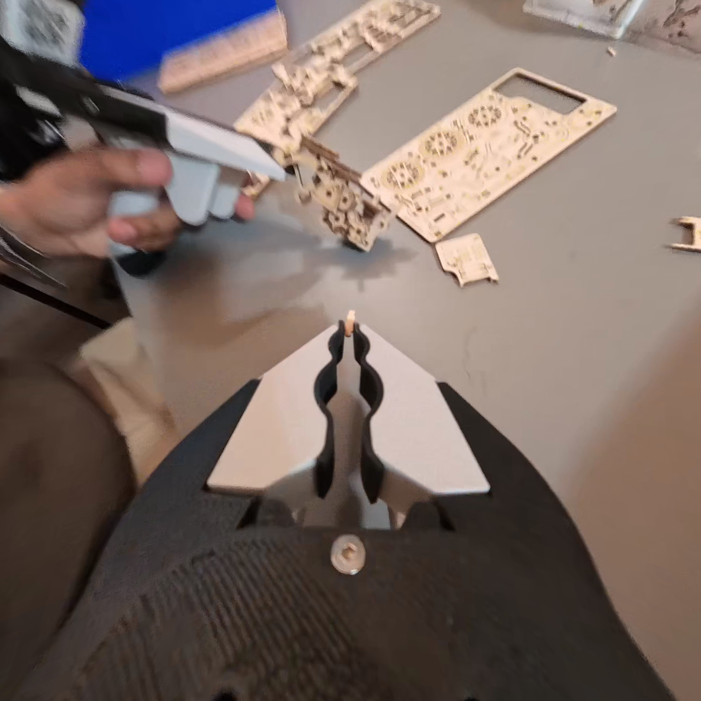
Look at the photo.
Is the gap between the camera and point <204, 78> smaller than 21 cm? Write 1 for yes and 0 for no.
0
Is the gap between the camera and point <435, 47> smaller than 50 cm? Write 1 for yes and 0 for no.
1
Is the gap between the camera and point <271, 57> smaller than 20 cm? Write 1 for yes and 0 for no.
0
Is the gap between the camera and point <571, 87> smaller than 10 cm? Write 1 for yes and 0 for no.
0
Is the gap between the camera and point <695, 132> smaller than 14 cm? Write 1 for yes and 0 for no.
0
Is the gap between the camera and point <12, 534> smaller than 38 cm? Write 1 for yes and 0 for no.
1
